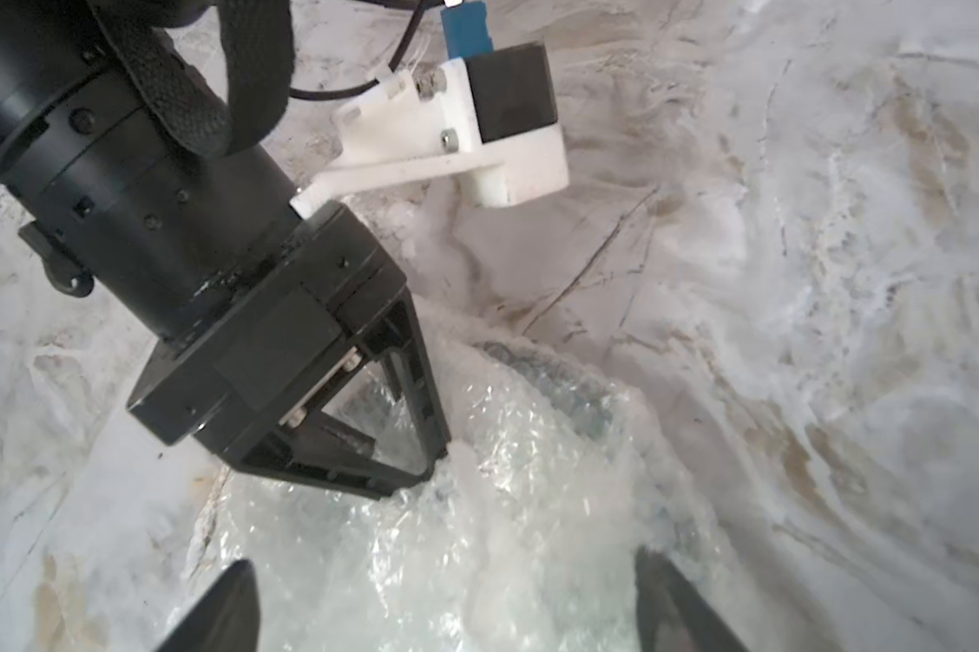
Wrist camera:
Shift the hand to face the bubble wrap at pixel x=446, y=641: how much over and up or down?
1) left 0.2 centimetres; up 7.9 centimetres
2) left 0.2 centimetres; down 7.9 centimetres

2) left 0.2 centimetres; down 7.9 centimetres

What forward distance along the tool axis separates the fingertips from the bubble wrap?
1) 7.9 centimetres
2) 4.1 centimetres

2) 4.1 centimetres

